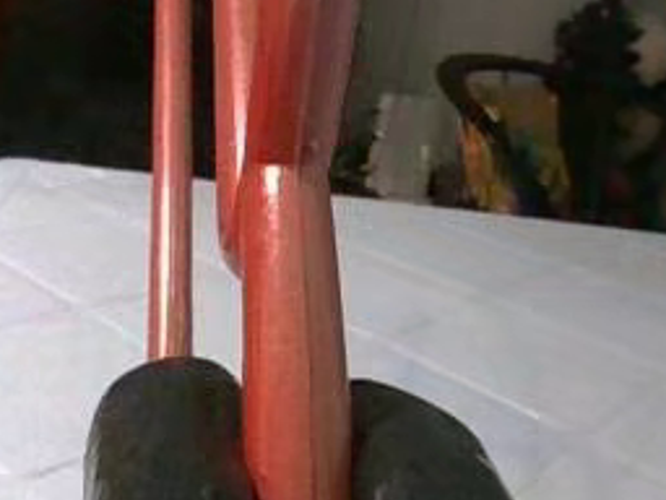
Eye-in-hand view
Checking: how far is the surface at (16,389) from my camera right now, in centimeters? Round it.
41 cm
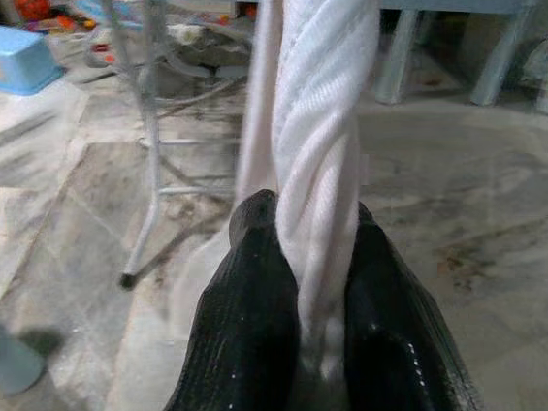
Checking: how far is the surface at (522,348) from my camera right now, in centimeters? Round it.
92 cm
